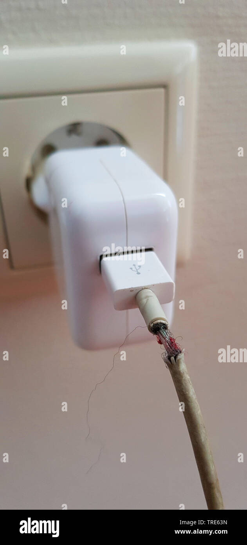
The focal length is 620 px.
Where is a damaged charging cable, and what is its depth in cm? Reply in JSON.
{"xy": [183, 395], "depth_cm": 11.7}
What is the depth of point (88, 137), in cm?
16.6
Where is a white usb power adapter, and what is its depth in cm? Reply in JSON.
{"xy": [110, 230], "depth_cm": 13.6}
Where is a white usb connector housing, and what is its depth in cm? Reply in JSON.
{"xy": [135, 278], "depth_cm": 13.3}
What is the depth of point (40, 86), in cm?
15.2
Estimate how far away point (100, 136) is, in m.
0.166
